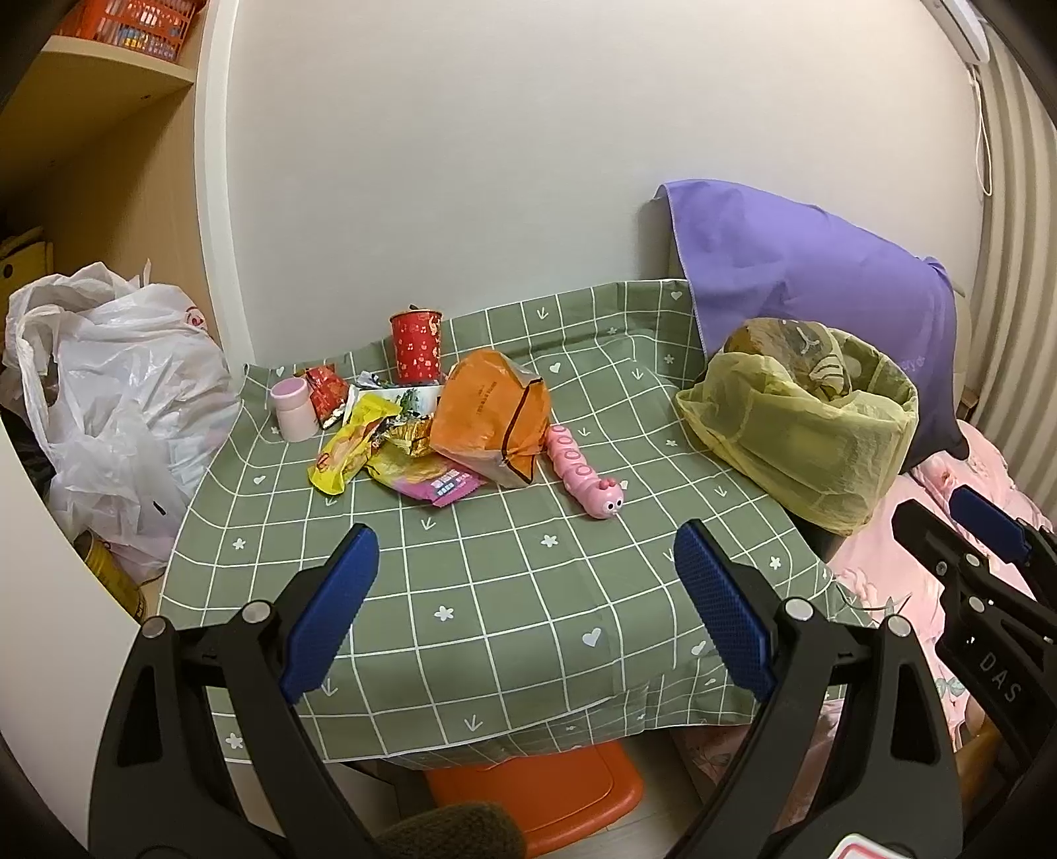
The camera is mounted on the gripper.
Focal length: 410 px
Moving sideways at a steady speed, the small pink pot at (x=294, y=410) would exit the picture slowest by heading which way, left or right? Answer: right
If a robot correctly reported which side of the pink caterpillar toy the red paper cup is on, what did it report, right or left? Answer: left
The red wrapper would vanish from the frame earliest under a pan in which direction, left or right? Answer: right
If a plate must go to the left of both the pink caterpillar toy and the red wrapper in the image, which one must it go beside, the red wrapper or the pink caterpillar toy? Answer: the red wrapper
